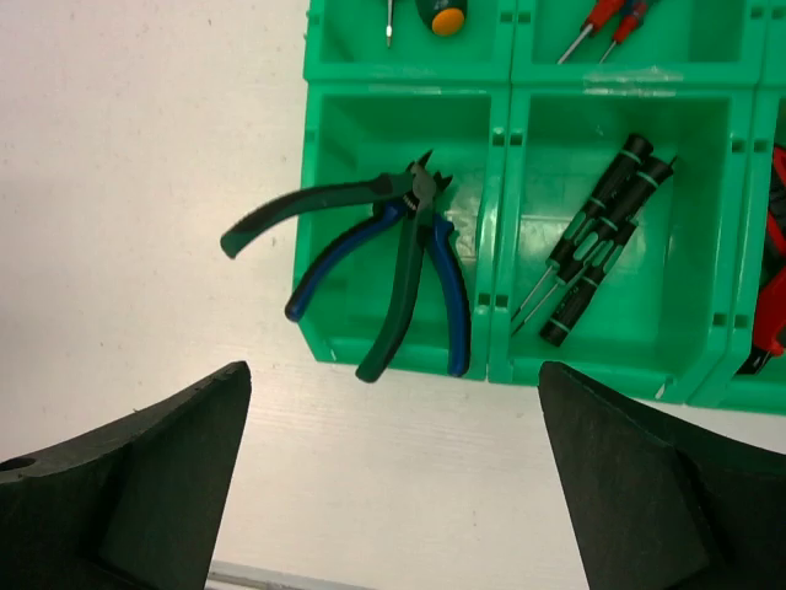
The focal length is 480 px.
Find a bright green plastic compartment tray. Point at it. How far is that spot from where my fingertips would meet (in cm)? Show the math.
Where the fingertips would meet: pixel (392, 374), depth ~ 14.9 cm
Bright green plastic compartment tray: pixel (651, 337), depth ~ 32.1 cm
Forward = object depth - fingertip depth = 32.1 - 14.9 = 17.2 cm
Right of the fingertips ~ 17.1 cm
Down from the fingertips ~ 0.3 cm
Distance = sqrt(forward**2 + right**2 + down**2) = sqrt(17.2**2 + 17.1**2 + 0.3**2) = 24.3 cm
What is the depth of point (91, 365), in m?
0.41
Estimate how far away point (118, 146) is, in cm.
40.2
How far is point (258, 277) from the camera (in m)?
0.38
